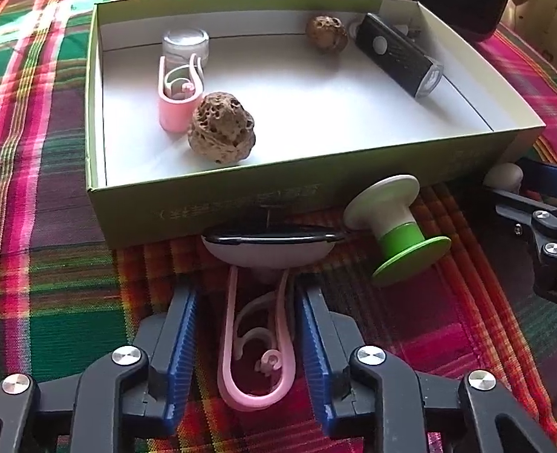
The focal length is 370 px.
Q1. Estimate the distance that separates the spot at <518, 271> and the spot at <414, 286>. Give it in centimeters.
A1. ~6.7 centimeters

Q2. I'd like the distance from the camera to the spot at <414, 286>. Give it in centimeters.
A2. ~14.7 centimeters

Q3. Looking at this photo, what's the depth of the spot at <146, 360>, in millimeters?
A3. ~79 millimeters

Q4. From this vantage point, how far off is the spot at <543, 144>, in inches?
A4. ~9.1 inches

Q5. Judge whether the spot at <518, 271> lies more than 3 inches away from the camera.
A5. yes

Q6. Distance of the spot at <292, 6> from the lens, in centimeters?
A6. ~21.7 centimeters

